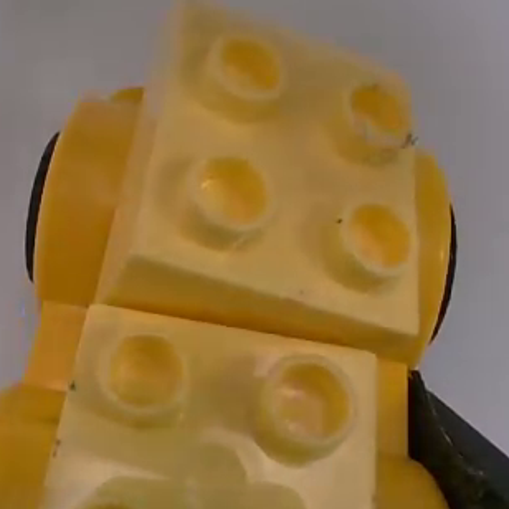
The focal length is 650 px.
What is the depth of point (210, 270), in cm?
6.5
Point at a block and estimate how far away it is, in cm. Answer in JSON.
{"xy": [215, 450], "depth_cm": 6.1}
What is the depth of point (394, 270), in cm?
6.8
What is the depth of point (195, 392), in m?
0.06
